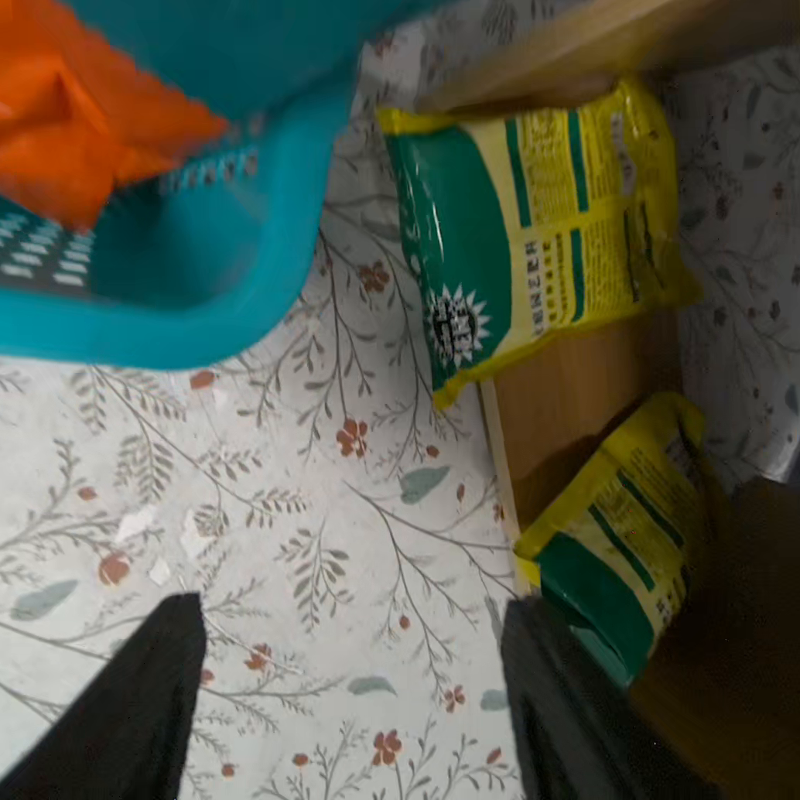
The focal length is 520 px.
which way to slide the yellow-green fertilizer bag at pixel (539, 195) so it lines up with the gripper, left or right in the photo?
left
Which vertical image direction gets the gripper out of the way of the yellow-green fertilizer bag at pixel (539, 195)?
down
